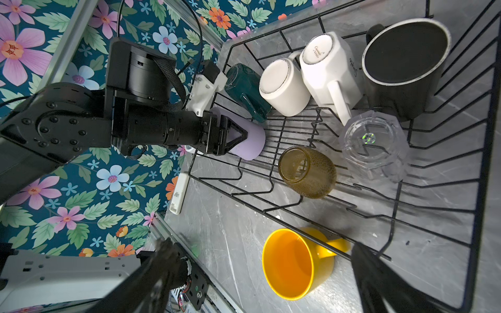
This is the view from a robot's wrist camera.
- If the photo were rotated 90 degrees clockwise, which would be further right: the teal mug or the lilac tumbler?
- the teal mug
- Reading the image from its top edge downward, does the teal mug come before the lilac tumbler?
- yes
